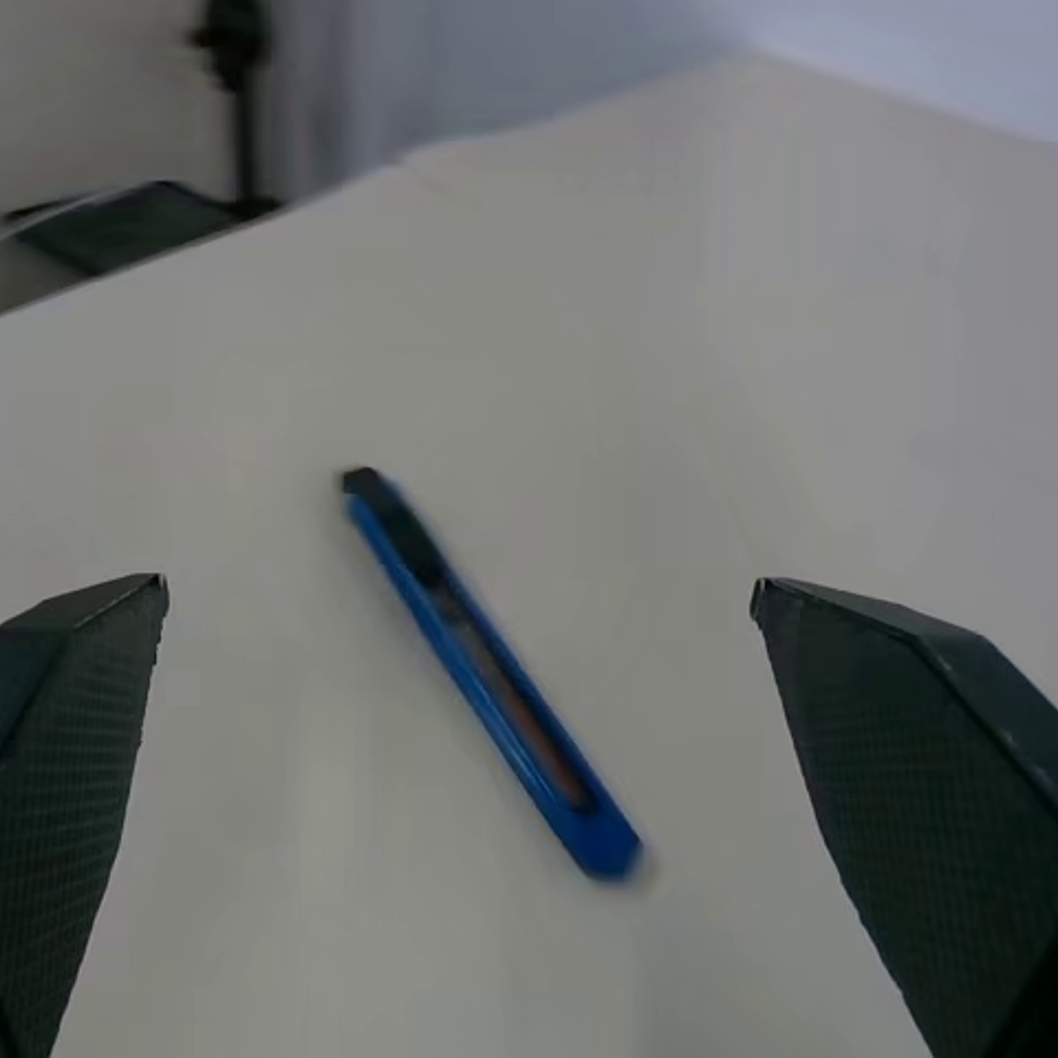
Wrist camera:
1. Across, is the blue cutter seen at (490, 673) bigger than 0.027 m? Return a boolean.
false
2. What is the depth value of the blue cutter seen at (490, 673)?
197 mm
